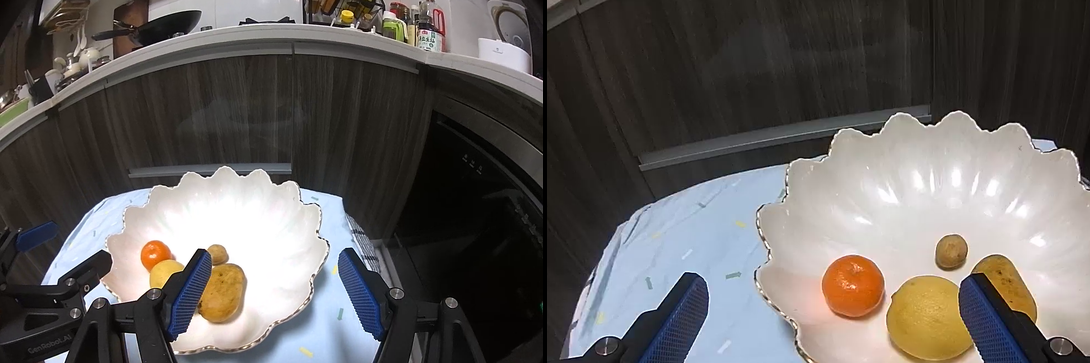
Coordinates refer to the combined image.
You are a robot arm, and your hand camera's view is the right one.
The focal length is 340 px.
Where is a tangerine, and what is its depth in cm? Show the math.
Location: (853, 286)
Edge pixels: (839, 258), (868, 315)
Size in the image = √((868 - 839)² + (315 - 258)²) = 64 px
True size ≈ 4.6 cm
Distance from the camera = focal length × true size / size in the image = 340 × 4.6 / 64 = 24.4 cm
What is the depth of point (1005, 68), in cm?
56.2
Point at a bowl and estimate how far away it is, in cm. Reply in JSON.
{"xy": [948, 162], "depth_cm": 33.2}
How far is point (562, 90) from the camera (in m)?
0.48
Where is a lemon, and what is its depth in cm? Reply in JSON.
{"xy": [927, 319], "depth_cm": 18.4}
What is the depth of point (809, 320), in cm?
21.1
